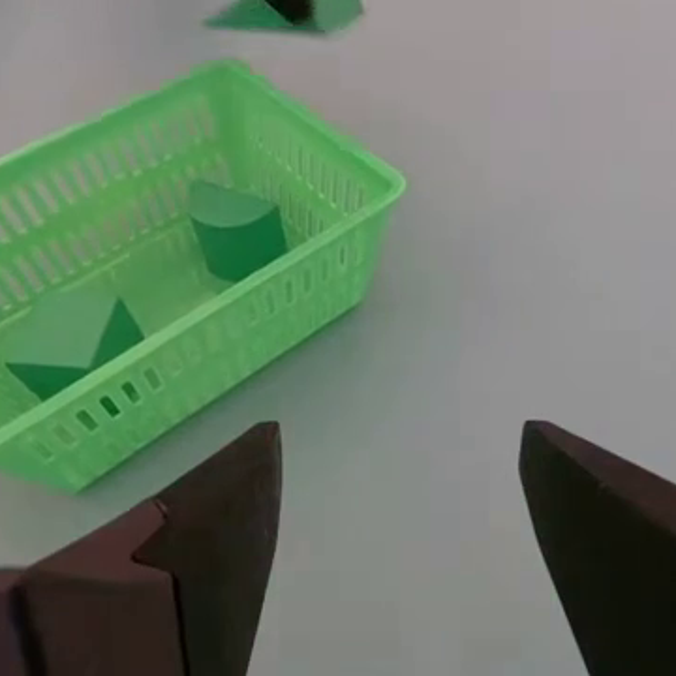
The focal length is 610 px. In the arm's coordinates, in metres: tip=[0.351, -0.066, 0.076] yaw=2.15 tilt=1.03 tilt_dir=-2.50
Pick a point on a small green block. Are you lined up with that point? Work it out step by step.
Small green block: pixel (79, 329)
Where the gripper would land if lowered straight down: (405, 582)
Error right in the image ≈ -0.100 m
Error up in the image ≈ 0.069 m
Image right, in the arm's axes = (cos(yaw), sin(yaw)) = (cos(2.15), sin(2.15)) = (-0.547, 0.837)
Image up, in the arm's axes = (-sin(yaw), cos(yaw)) = (-0.837, -0.547)
Move = error right × image right + error up × image up = -0.100 × (-0.547, 0.837) + 0.069 × (-0.837, -0.547) = (-0.003, -0.121) m
New position = tip + move = (0.351, -0.066) + (-0.003, -0.121) = (0.348, -0.187) m
Length of the move = √((-0.003)² + (-0.121)²) = 0.121 m
Lined up (within 0.02 m)? 0.121 ≥ 0.02, so no
